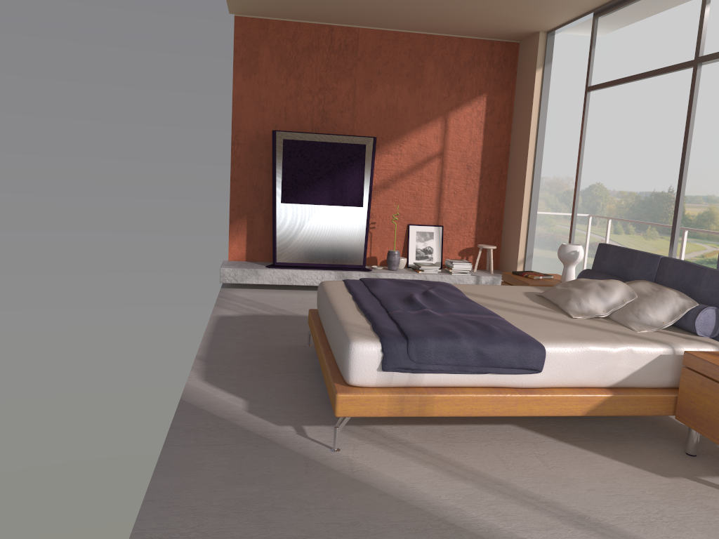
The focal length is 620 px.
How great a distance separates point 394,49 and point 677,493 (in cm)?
602

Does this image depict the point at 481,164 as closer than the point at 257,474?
No

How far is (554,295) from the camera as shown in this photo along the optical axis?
4426mm

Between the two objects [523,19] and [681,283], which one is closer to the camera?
[681,283]

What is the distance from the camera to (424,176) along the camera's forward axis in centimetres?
785

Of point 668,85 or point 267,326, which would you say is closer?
point 267,326

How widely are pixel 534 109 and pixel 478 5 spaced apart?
156 cm

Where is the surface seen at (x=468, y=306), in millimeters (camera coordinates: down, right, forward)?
(242, 718, 4094)

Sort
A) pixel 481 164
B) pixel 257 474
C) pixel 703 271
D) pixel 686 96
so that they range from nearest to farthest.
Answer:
pixel 257 474
pixel 703 271
pixel 481 164
pixel 686 96

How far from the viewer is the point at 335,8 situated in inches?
263

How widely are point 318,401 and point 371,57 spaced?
16.4 feet

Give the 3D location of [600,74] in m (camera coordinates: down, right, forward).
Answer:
(-7.06, 8.73, 22.55)

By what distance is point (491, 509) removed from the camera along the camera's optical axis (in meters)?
2.71

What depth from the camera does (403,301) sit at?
406cm

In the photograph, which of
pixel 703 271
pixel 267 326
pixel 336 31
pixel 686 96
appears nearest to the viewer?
pixel 703 271

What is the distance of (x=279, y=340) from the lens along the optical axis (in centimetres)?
520

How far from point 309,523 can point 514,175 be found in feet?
20.0

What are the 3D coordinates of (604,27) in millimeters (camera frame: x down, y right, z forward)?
(-2670, 2709, 6873)

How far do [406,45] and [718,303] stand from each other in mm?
5046

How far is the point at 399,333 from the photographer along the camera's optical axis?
3.35m

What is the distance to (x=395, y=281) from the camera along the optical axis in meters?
4.90

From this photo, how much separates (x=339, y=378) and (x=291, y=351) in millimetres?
1575

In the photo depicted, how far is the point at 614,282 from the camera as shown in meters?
4.20
